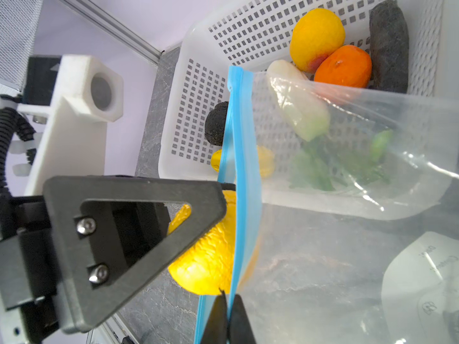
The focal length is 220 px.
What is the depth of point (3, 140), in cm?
11.9
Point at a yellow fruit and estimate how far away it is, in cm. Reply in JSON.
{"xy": [318, 36], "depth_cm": 25.7}
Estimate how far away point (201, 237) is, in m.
0.105
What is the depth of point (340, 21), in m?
0.258
